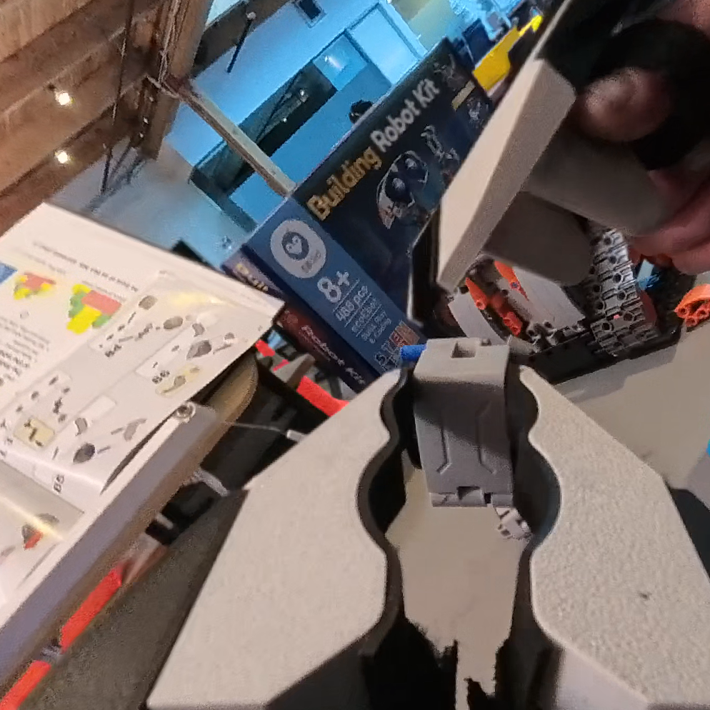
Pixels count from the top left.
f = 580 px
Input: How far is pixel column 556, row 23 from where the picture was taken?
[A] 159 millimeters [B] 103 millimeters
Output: A
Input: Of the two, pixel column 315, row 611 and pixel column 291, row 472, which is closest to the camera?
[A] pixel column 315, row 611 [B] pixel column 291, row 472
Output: A
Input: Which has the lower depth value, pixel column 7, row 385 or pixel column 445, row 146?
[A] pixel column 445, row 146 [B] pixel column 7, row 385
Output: B
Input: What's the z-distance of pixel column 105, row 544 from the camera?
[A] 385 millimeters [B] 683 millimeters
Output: A
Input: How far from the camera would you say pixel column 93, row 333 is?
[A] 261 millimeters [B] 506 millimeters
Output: B
